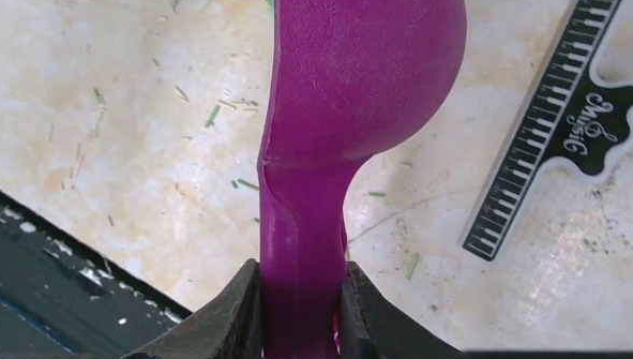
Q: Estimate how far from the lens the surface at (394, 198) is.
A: 24.0 cm
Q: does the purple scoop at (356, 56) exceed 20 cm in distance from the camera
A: no
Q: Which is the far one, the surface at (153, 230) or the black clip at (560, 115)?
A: the surface at (153, 230)
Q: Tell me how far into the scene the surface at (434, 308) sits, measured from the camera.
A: 23.7 cm
